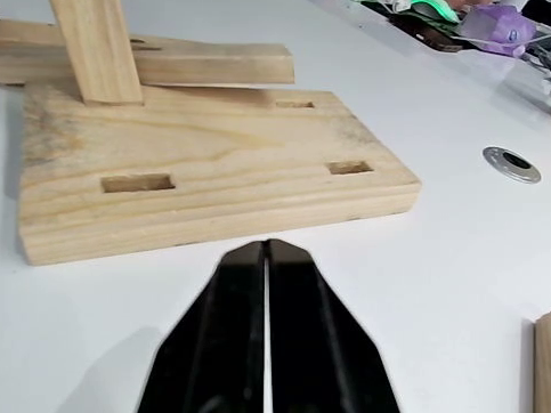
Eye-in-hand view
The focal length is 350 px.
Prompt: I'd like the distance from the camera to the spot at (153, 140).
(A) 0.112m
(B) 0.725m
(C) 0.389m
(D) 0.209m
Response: D

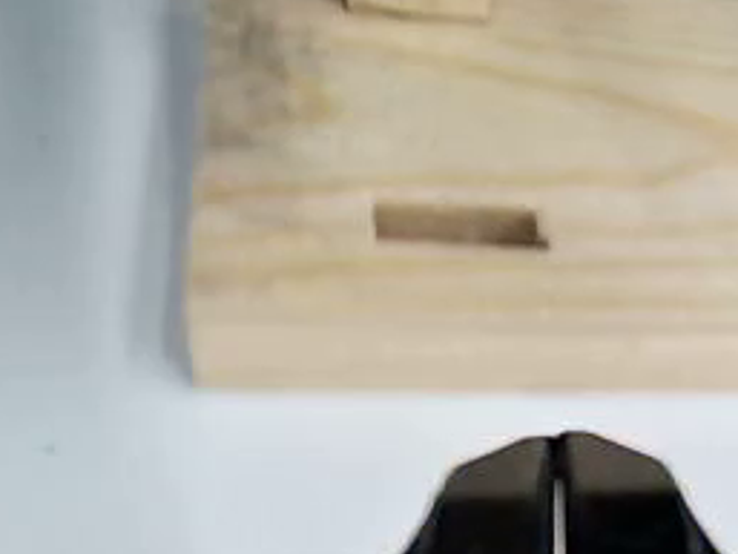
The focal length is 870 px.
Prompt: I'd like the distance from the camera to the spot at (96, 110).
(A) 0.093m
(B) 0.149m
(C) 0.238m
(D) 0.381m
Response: C

